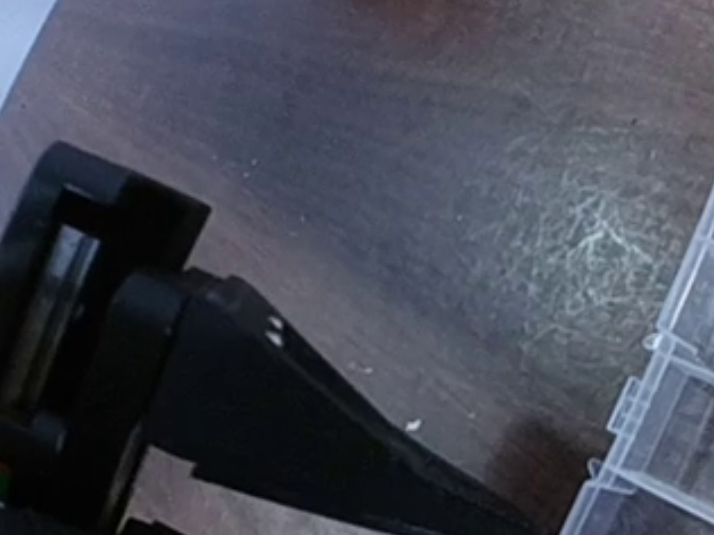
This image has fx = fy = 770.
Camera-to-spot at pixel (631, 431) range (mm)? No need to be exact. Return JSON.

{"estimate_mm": 149}

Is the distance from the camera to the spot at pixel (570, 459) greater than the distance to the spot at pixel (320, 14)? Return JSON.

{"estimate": false}

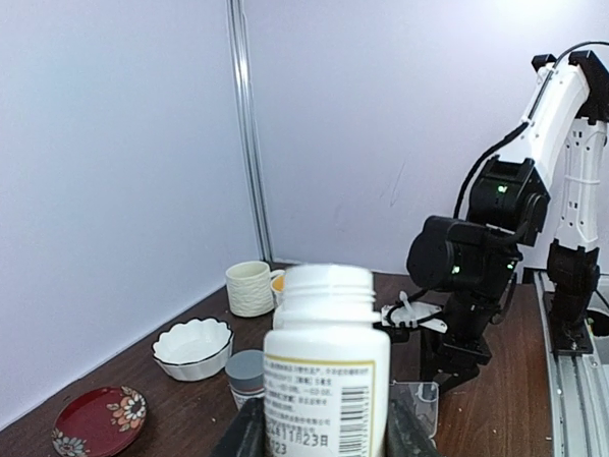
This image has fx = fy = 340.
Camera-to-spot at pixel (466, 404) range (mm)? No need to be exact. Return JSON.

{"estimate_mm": 360}

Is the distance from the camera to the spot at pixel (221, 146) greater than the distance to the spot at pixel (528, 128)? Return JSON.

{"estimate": true}

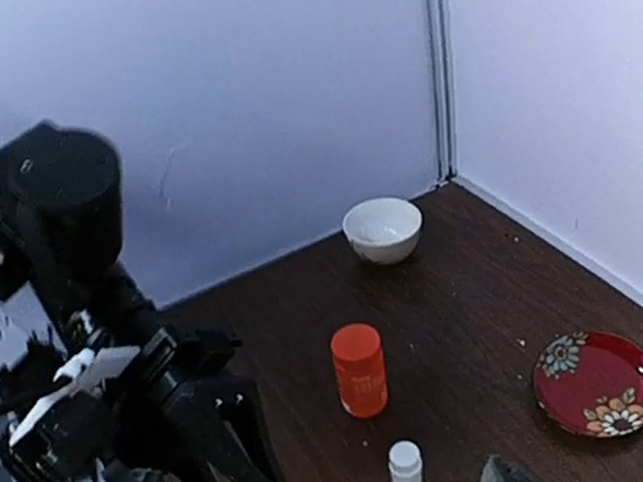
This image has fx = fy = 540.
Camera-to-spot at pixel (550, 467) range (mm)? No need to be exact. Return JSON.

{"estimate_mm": 497}

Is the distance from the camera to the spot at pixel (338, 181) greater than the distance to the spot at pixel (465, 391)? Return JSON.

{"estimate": true}

